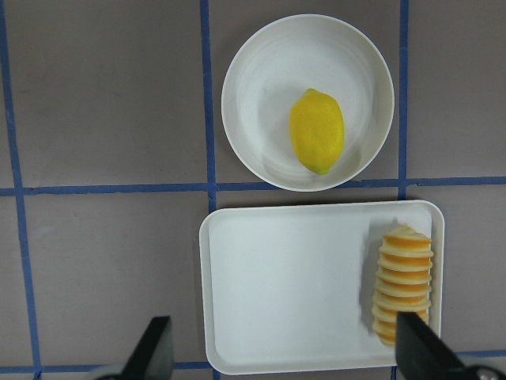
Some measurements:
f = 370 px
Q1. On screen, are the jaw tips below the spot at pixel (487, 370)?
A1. No.

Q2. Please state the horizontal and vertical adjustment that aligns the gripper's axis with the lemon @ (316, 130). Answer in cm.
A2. Right: 5.3 centimeters; up: 9.5 centimeters.

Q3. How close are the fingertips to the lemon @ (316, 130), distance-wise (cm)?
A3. 26.4 centimeters.

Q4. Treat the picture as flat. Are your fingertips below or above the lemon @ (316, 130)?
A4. Below.

